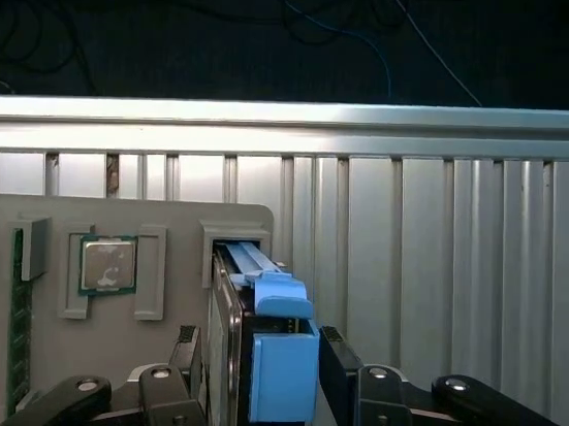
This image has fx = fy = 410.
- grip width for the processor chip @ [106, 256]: 3.3 cm
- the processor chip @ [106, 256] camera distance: 25.7 cm
